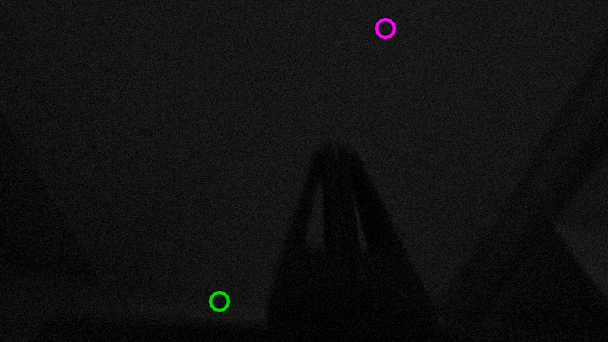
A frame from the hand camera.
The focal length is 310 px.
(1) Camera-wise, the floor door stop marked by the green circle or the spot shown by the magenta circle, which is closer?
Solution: The spot shown by the magenta circle is closer to the camera.
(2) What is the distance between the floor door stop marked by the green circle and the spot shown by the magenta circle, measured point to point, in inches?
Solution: The distance is about 29.1 inches.
